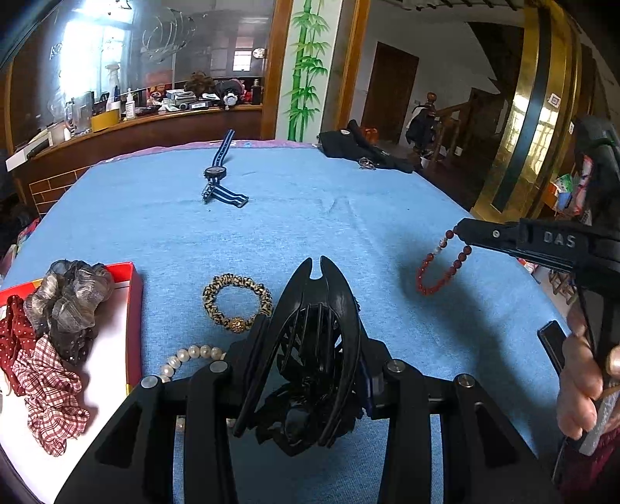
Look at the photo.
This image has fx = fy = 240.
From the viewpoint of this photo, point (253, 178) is 39.7 cm away.
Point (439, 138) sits 240.8 cm from the camera.
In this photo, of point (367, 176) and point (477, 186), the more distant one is point (477, 186).
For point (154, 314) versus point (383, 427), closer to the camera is point (383, 427).
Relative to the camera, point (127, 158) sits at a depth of 43.4 cm.
